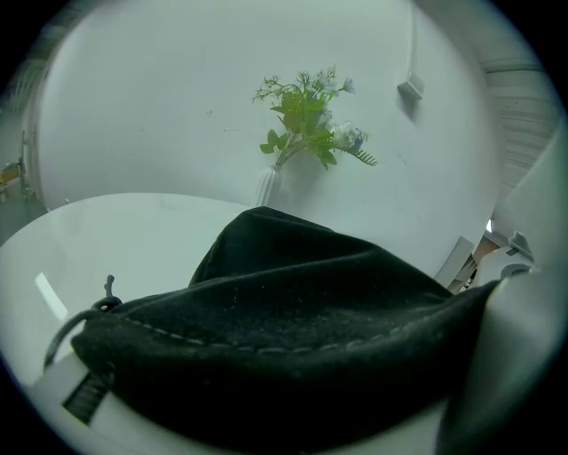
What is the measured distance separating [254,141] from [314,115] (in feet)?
0.572

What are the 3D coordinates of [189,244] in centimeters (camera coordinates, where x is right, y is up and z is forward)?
(-13.7, -2.5, 17.0)

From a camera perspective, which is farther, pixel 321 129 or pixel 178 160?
pixel 178 160

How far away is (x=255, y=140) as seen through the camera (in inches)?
12.11

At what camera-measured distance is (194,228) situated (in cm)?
20.4

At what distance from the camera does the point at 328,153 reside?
250 millimetres

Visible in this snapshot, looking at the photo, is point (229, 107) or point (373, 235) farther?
point (373, 235)

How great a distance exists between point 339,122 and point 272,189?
0.270m

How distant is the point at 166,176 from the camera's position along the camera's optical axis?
0.322m

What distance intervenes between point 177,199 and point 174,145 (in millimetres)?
186

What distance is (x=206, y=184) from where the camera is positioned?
344mm

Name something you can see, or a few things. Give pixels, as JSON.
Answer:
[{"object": "drawstring", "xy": [110, 300]}]

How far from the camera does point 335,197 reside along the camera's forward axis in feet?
1.276

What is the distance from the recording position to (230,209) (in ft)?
1.045

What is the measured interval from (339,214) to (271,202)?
8.99 inches

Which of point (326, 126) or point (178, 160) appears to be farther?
point (178, 160)

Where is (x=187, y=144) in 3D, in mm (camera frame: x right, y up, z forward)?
(-270, 233, 293)

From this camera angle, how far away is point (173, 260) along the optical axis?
0.448ft
